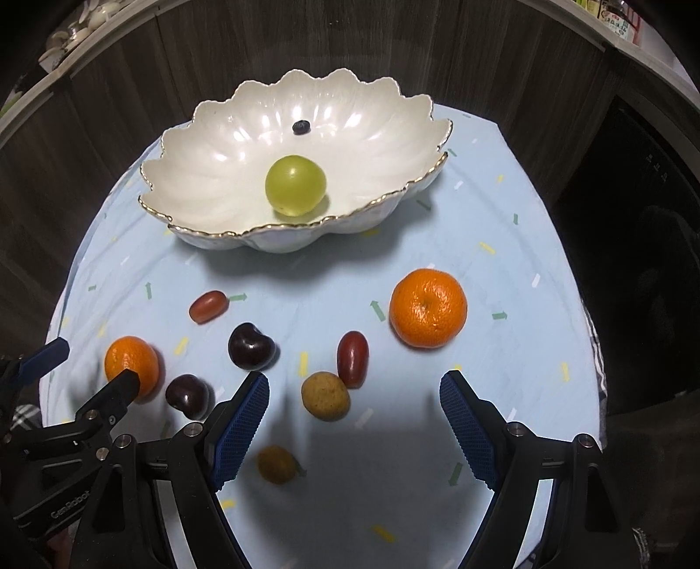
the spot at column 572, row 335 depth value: 165 millimetres
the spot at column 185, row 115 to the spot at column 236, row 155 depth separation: 178 millimetres
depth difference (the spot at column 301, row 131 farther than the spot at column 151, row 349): 117 millimetres
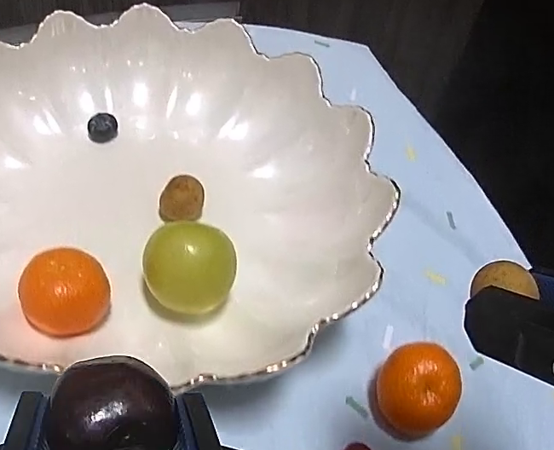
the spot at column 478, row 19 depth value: 773 millimetres
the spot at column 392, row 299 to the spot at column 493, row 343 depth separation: 188 millimetres
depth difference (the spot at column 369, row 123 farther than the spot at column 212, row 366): 75 millimetres
